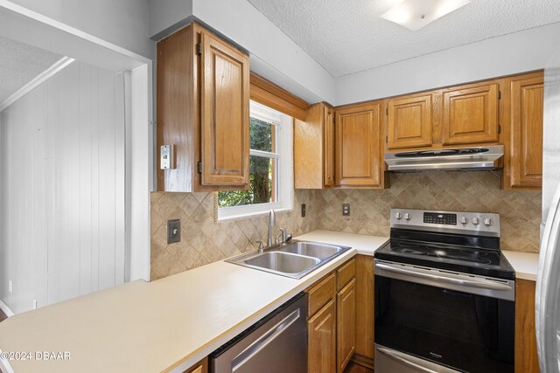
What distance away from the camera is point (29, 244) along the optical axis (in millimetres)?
2467

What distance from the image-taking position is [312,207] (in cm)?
281

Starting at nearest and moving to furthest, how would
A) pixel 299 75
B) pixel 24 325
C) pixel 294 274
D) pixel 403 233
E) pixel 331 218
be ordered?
pixel 24 325
pixel 294 274
pixel 299 75
pixel 403 233
pixel 331 218

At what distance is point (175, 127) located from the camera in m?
1.27

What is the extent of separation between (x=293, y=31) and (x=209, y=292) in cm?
168

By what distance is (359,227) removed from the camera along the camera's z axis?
2631 mm

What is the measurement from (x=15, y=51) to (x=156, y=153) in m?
1.59

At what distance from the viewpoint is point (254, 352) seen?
40.8 inches

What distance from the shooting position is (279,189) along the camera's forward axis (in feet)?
8.26

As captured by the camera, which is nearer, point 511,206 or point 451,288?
point 451,288

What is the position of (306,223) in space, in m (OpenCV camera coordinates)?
(0.27, 0.38, 2.69)

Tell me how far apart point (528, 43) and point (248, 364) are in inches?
99.8

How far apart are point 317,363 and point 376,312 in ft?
2.16

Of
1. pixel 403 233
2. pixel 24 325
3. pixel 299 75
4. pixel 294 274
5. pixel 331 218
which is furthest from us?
pixel 331 218

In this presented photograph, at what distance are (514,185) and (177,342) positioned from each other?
7.19 ft

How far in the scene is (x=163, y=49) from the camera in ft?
4.35

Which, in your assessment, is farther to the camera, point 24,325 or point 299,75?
point 299,75

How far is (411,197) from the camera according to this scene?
2359 millimetres

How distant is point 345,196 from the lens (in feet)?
8.89

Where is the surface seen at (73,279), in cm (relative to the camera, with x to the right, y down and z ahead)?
(-145, 65, 184)

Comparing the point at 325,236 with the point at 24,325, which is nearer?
the point at 24,325

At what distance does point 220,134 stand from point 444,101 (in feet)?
5.74

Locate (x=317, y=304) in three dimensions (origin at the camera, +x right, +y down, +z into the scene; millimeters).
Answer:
(212, 675, 1496)
